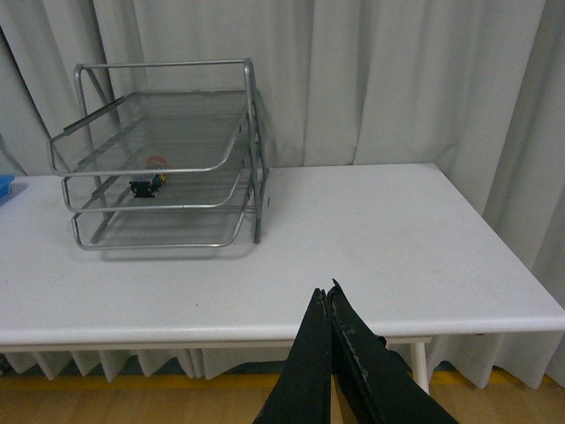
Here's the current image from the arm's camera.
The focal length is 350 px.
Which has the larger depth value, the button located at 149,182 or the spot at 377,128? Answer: spot at 377,128
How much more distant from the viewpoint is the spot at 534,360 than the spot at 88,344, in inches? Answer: 20.1
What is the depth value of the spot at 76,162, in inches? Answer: 20.5
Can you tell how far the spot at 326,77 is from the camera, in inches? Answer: 25.9
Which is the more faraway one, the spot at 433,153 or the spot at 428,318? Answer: spot at 433,153
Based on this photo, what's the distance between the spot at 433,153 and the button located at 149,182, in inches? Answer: 22.7
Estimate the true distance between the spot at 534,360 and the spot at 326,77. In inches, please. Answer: 36.7
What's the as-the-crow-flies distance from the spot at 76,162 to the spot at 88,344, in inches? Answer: 10.4
